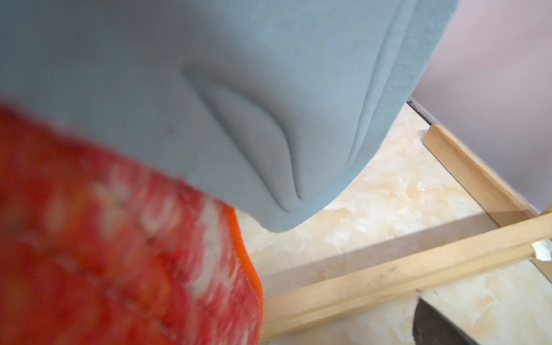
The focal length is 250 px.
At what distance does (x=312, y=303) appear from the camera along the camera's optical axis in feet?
0.466

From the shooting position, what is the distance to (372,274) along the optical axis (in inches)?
5.72

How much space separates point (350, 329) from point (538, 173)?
0.282 metres

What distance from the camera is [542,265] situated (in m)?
0.171

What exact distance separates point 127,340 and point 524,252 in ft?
0.787

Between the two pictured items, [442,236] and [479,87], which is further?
[479,87]

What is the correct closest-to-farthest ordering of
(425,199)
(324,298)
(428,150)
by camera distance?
(324,298)
(425,199)
(428,150)

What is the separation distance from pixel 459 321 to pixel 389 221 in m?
0.081

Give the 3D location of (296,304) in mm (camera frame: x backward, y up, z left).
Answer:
(-144, -73, -12)

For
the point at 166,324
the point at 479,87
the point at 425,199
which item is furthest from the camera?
the point at 479,87

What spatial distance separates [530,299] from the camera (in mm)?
162

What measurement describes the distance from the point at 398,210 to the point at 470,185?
7.3 centimetres

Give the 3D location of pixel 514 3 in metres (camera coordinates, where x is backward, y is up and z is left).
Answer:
(-0.265, 0.177, -0.270)

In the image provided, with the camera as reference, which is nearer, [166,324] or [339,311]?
[166,324]

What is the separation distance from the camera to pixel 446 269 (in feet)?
0.504

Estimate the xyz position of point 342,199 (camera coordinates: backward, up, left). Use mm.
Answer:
(-234, -24, -64)

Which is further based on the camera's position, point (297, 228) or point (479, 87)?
point (479, 87)

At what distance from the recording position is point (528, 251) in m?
0.165

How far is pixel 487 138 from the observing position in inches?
12.63

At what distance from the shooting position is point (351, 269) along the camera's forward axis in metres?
0.184

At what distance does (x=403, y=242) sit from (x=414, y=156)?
0.113 metres

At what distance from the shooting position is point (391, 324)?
0.522 feet

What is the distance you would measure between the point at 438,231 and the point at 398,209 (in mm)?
36
